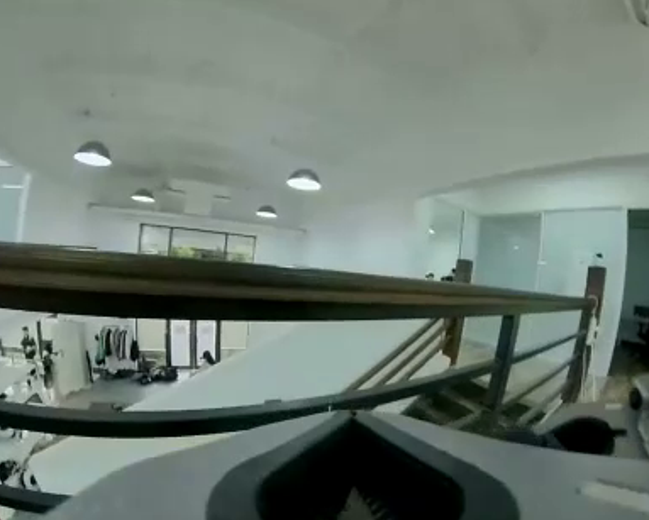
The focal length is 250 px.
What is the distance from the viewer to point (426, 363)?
2.413 m

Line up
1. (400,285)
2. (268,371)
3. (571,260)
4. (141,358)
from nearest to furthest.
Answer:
(400,285) → (268,371) → (571,260) → (141,358)

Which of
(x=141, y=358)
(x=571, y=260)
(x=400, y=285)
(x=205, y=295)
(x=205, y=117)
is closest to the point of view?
(x=205, y=295)

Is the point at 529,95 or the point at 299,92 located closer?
the point at 529,95

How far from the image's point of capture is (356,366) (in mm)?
2103

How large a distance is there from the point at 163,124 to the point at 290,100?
7.944 feet

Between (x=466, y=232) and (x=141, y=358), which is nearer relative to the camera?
(x=466, y=232)

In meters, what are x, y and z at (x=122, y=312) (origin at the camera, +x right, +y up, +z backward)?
(-0.242, -0.056, -0.264)

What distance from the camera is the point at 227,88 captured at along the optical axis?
3.352 metres

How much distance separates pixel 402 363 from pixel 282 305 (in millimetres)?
2274

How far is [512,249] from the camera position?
3.684m

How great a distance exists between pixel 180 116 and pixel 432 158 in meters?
4.066

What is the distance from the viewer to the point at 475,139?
2.456m

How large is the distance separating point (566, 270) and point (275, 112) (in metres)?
5.010

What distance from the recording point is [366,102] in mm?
3485

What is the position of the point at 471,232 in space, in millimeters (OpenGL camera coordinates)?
(2662, 545, -4255)

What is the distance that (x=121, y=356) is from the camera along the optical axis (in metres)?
5.847

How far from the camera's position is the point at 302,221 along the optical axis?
26.103ft

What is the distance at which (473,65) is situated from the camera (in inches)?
92.27

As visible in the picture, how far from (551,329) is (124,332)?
9.470m

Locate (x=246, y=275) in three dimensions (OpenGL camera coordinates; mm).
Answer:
(-101, -19, -329)

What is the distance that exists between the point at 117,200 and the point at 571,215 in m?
9.411

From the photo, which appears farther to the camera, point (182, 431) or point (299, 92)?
point (299, 92)
